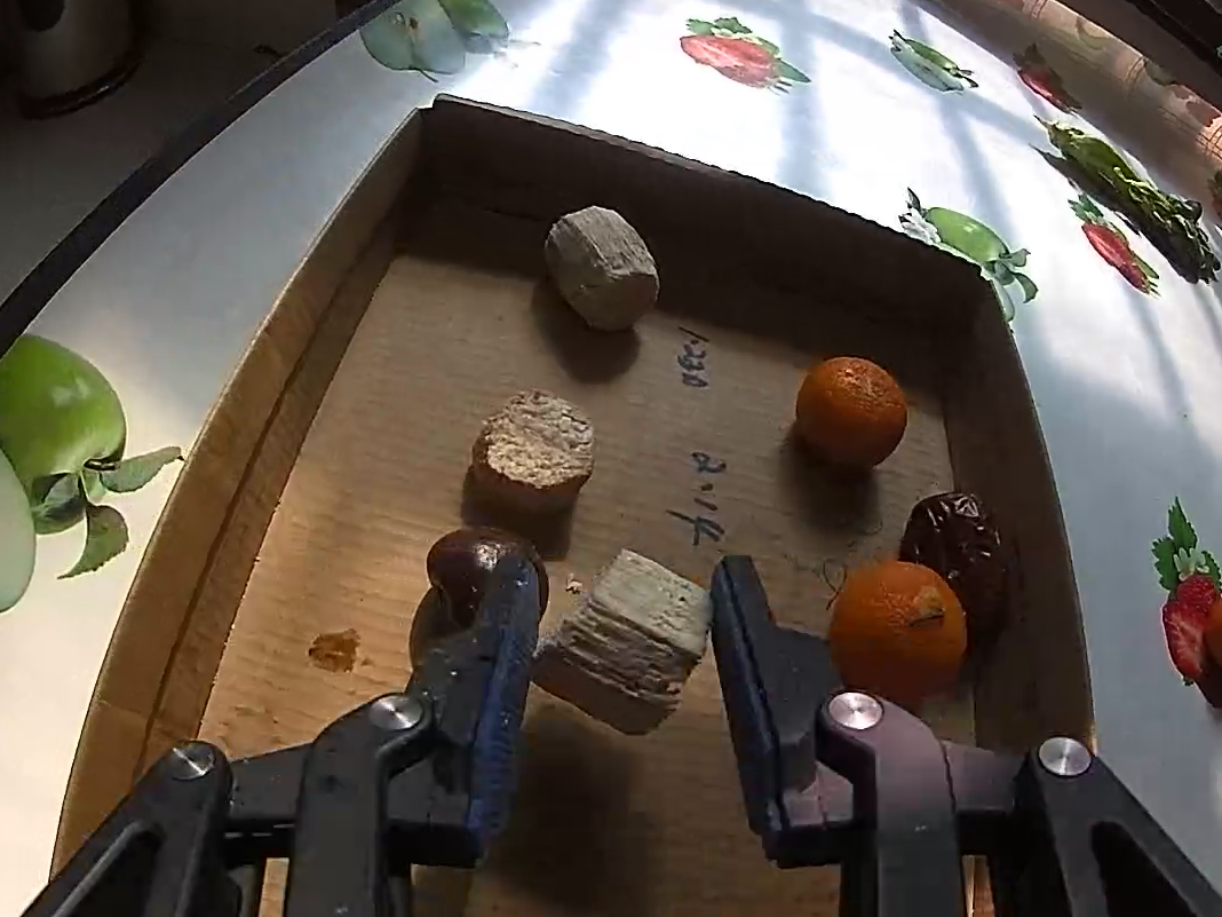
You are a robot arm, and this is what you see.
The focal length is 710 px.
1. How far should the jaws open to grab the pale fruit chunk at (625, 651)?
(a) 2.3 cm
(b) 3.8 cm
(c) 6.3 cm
(a)
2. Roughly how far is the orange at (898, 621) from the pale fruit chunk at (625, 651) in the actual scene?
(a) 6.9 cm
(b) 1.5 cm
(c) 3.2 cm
(a)
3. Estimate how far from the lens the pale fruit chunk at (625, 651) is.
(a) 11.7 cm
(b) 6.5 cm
(a)
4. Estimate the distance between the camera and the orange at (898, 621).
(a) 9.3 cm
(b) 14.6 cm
(b)
